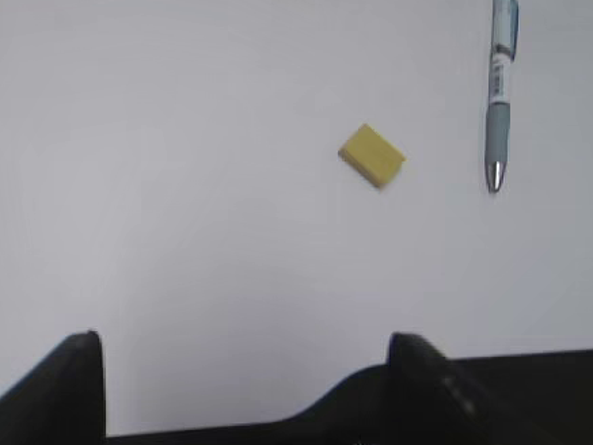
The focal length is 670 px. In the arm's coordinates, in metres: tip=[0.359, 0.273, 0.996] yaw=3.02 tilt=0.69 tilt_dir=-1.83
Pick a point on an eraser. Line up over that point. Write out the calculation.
Eraser: at (368, 152)
Where the gripper would land: (181, 410)
Gap right in the image ~ 0.099 m
Gap up in the image ~ 0.139 m
Image right, in the arm's axes = (cos(yaw), sin(yaw)) = (cos(3.02), sin(3.02)) = (-0.993, 0.121)
Image up, in the arm's axes = (-sin(yaw), cos(yaw)) = (-0.121, -0.993)
Move = gap right * image right + gap up * image up = 0.099 * (-0.993, 0.121) + 0.139 * (-0.121, -0.993) = (-0.115, -0.126) m
New position = tip + move = (0.359, 0.273) + (-0.115, -0.126) = (0.244, 0.147) m
Length of the move = sqrt((-0.115)**2 + (-0.126)**2) = 0.171 m
Lined up before moving (within 0.02 m)? 0.171 >= 0.02, so no
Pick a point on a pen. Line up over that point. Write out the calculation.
Pen: at (504, 35)
Where the gripper would land: (181, 410)
Gap right in the image ~ 0.188 m
Gap up in the image ~ 0.220 m
Image right, in the arm's axes = (cos(yaw), sin(yaw)) = (cos(3.02), sin(3.02)) = (-0.993, 0.121)
Image up, in the arm's axes = (-sin(yaw), cos(yaw)) = (-0.121, -0.993)
Move = gap right * image right + gap up * image up = 0.188 * (-0.993, 0.121) + 0.220 * (-0.121, -0.993) = (-0.213, -0.196) m
New position = tip + move = (0.359, 0.273) + (-0.213, -0.196) = (0.146, 0.077) m
Length of the move = sqrt((-0.213)**2 + (-0.196)**2) = 0.289 m
Lined up before moving (within 0.02 m)? 0.289 >= 0.02, so no
